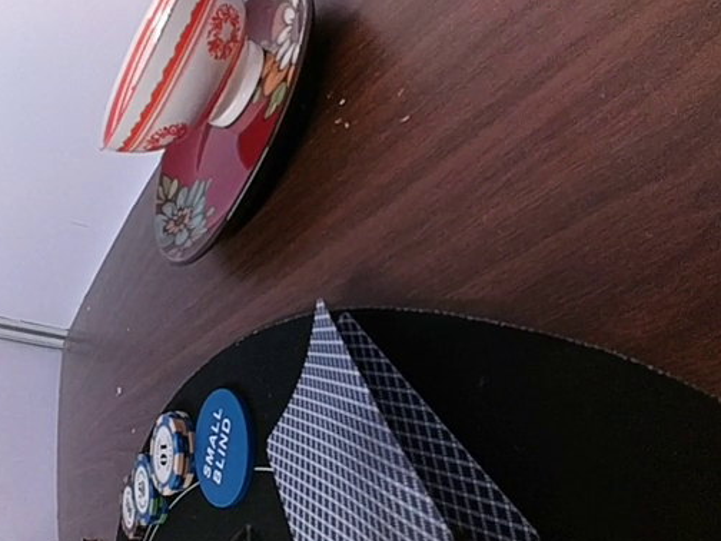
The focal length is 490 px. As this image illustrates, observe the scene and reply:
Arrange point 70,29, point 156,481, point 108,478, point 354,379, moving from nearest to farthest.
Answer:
1. point 354,379
2. point 156,481
3. point 70,29
4. point 108,478

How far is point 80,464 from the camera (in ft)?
1.335

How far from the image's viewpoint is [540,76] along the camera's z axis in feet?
0.371

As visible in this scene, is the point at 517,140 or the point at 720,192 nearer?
the point at 720,192

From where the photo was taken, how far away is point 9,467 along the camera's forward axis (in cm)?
53.4

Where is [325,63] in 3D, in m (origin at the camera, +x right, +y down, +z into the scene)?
(-0.015, -0.090, 0.198)

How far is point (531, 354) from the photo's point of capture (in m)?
0.096

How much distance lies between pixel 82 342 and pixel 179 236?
1.146 feet

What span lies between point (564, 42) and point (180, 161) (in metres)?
0.232

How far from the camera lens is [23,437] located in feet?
1.872

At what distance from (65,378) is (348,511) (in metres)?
0.608

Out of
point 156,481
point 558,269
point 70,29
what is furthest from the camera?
point 70,29

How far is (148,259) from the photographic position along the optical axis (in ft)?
1.098

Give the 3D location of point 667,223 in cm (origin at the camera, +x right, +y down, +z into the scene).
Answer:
(6.0, -1.0, 8.2)

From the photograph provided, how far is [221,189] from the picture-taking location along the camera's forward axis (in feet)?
0.761

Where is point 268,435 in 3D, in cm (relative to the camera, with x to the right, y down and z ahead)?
(-3.2, 5.8, 16.1)

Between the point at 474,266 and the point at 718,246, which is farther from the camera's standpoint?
the point at 474,266

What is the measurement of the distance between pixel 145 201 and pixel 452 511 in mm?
368

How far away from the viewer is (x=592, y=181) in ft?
0.318

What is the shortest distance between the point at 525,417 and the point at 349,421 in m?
0.048

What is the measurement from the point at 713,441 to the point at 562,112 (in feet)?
0.260

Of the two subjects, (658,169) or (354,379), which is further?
(354,379)

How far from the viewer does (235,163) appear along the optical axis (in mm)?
225
